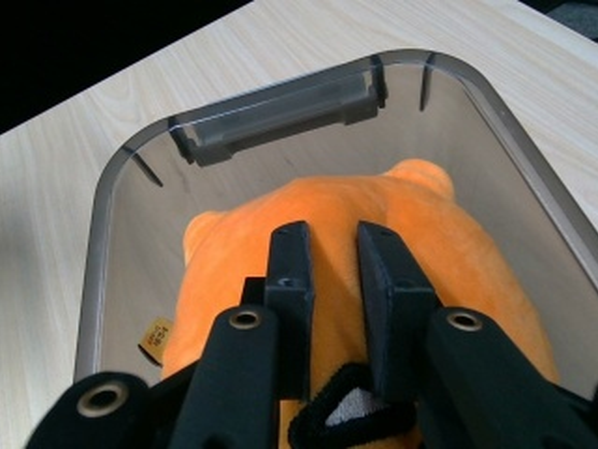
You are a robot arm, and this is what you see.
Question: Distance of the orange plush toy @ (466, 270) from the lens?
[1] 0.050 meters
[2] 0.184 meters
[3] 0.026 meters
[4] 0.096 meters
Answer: 4

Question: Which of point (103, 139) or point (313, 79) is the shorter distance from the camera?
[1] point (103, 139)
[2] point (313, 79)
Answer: 2

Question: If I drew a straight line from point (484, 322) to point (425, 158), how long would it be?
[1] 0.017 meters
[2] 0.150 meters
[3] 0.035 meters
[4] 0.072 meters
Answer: 2

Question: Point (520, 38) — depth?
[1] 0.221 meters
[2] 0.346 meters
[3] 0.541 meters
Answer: 2

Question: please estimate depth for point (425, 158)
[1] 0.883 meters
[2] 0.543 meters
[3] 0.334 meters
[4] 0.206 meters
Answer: 4

